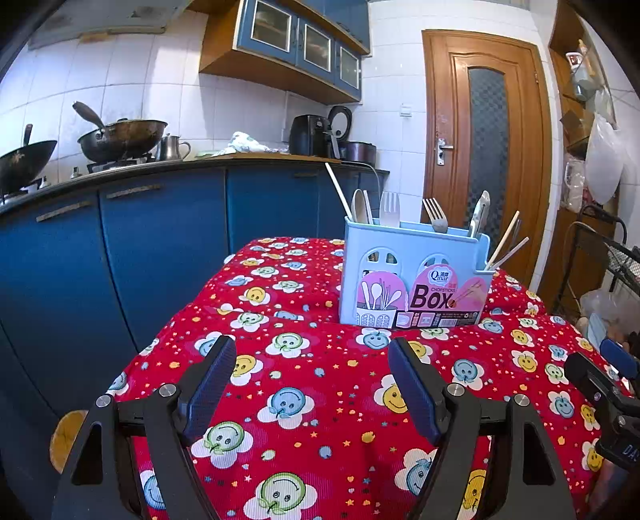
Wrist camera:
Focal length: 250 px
Looking through the camera, point column 222, row 404 is about 158 millimetres away.
Looking through the camera, point column 461, row 316 is about 257 millimetres away.
Looking through the camera, point column 393, row 413 is about 156 millimetres away.
Looking through the camera, point column 260, row 402 is about 165 millimetres away.
Looking through the camera, point column 346, row 157 is about 1433 millimetres away.
Looking through the camera, point column 484, row 253 is about 268 millimetres away.
